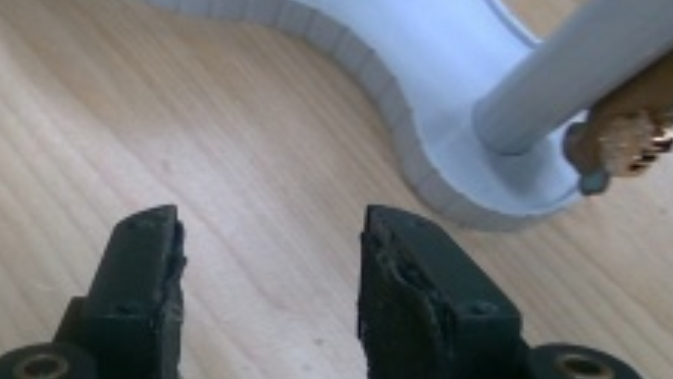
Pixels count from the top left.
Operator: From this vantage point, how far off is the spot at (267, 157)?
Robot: 19.6 cm
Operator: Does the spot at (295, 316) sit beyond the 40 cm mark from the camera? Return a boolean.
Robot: False
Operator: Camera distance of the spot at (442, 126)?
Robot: 19.9 cm
